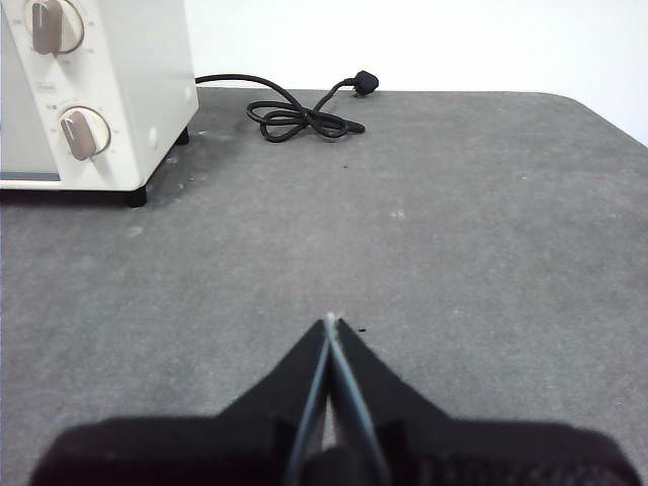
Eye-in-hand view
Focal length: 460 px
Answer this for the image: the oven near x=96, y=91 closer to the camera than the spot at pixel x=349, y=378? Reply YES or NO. NO
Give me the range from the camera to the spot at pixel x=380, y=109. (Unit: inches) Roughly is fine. roughly 26 in
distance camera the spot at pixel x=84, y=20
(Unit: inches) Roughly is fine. roughly 12 in
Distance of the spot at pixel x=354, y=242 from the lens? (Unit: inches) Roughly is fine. roughly 15 in
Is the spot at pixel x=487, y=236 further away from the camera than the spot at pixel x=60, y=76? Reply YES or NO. YES
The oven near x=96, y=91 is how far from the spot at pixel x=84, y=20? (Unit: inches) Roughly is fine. roughly 2 in
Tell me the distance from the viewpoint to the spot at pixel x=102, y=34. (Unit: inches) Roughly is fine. roughly 12 in
